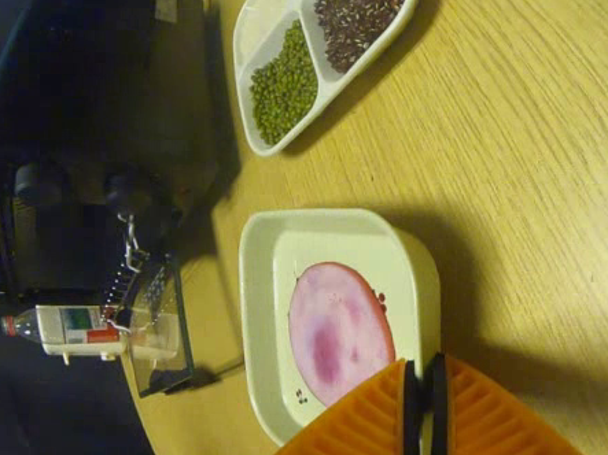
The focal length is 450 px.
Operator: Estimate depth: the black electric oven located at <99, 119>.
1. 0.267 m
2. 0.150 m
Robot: 1
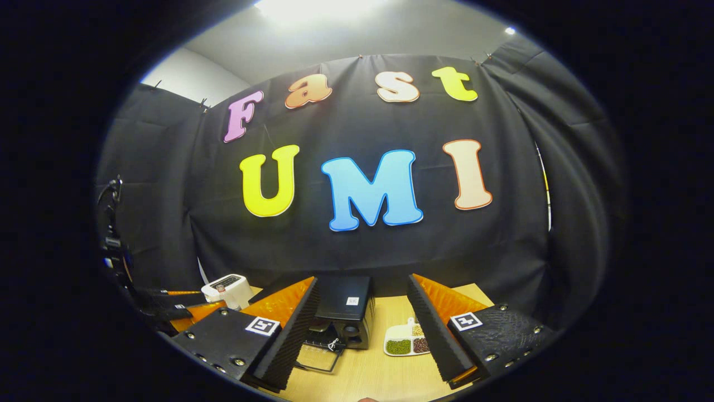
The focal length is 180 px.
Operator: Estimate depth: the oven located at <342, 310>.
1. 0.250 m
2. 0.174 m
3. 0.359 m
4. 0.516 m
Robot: 3
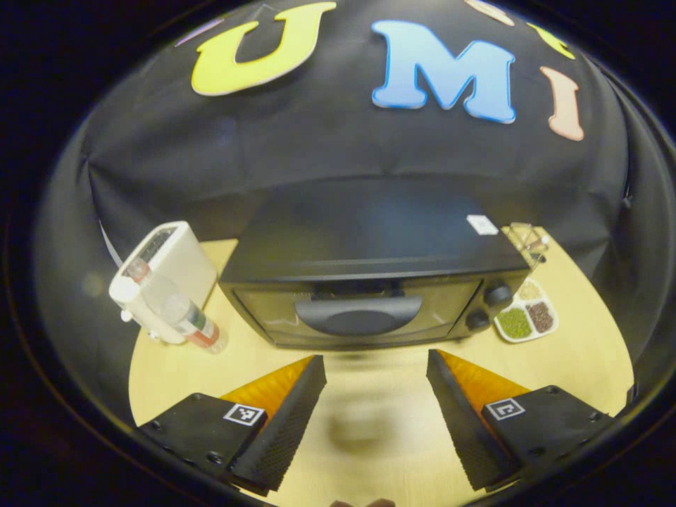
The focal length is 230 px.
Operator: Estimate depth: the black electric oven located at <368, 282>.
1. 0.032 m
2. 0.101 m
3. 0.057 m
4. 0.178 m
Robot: 4
